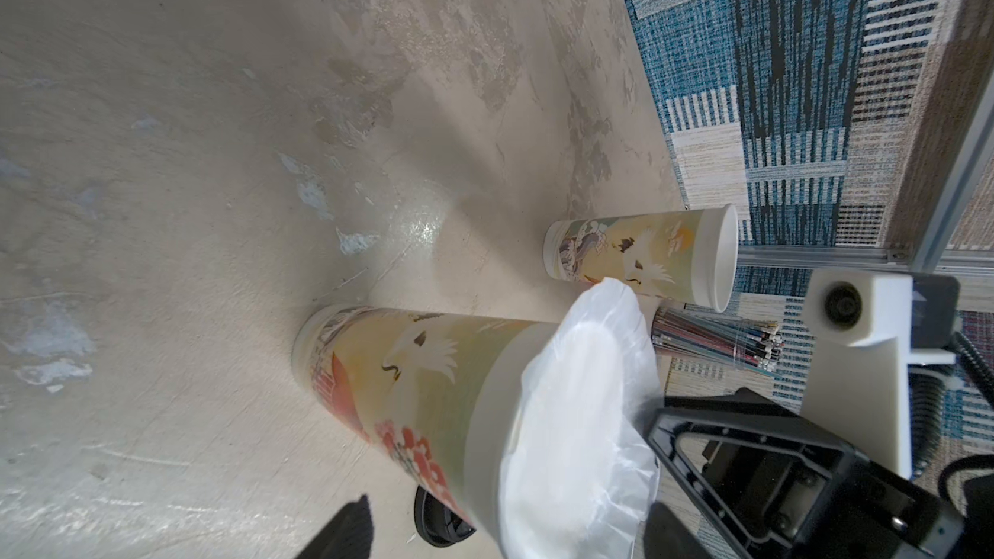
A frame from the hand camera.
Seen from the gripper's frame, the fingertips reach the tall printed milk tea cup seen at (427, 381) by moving 1.1 inches left, 0.0 inches up and 2.0 inches forward.
